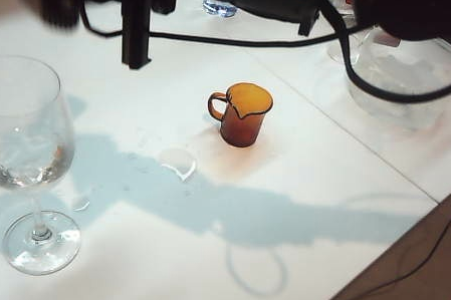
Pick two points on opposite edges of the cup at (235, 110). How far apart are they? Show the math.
Actual size ≈ 7.5 cm
Edges: (223, 137), (249, 83)
Apparent size = √((249 - 223)² + (137 - 83)²) = 60 px
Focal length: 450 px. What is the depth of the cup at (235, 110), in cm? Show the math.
Distance from the camera = focal length · actual size / apparent size = 450 · 7.5 / 60 = 56.2 cm
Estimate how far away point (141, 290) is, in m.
0.445
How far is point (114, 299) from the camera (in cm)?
43.6
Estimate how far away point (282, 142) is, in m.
0.604
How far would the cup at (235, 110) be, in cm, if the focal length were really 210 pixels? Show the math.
Distance from the camera = focal length · actual size / apparent size = 210 · 7.5 / 60 = 26.2 cm
